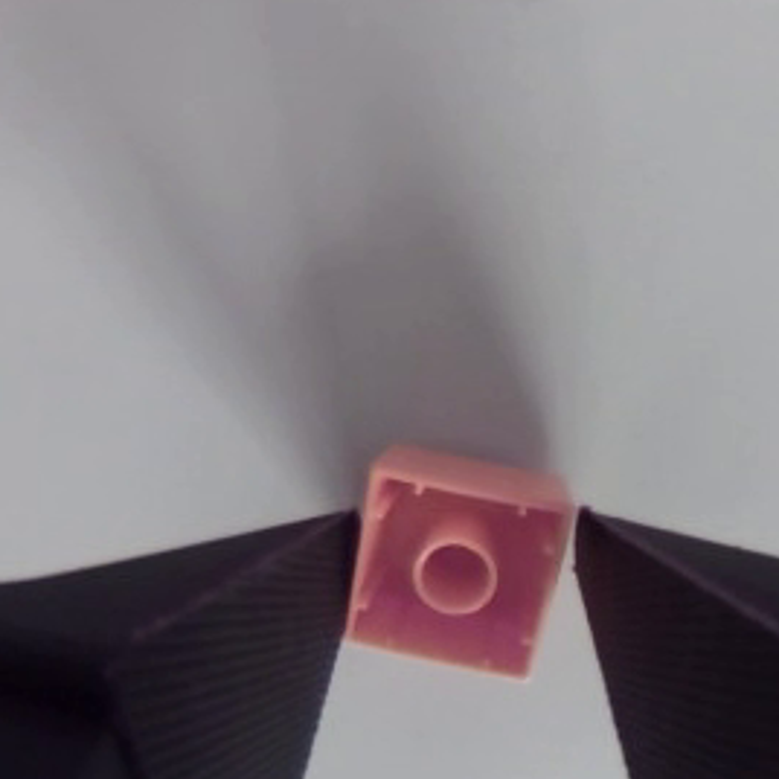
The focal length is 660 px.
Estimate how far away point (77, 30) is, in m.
0.12
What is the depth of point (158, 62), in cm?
12.0
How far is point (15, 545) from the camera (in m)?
0.13
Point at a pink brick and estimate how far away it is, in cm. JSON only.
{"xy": [466, 521], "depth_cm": 11.5}
